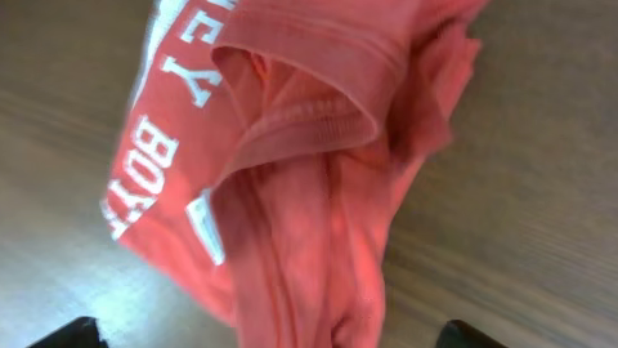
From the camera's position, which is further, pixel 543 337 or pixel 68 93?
pixel 68 93

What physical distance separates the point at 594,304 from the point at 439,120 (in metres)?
0.11

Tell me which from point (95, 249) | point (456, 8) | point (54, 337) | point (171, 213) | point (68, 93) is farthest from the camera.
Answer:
point (68, 93)

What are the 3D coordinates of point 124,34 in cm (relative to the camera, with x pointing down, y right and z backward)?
(-10.9, -14.4, -31.5)

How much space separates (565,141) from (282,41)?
0.14 meters

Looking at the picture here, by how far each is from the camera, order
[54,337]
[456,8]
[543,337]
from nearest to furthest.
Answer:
[54,337] → [456,8] → [543,337]

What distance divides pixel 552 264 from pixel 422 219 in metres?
0.06

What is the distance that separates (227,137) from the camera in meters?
0.20

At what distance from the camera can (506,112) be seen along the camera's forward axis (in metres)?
0.21

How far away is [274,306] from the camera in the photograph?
0.18m

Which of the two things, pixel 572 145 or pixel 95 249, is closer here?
pixel 572 145

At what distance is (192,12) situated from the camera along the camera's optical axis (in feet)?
0.74

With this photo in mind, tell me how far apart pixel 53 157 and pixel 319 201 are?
0.892 feet

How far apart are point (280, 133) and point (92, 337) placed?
103 mm

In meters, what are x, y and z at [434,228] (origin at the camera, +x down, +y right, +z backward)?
(0.028, 0.063, -0.217)

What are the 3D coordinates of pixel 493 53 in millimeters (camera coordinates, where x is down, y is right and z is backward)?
(-59, 90, -215)

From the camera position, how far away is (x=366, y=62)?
15.1cm

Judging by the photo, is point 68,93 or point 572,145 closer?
point 572,145

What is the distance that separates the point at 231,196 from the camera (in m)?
0.17

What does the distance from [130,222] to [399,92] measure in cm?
17.1

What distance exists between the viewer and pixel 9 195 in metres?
0.35

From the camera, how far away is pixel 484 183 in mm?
211

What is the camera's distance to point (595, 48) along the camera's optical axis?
0.655ft
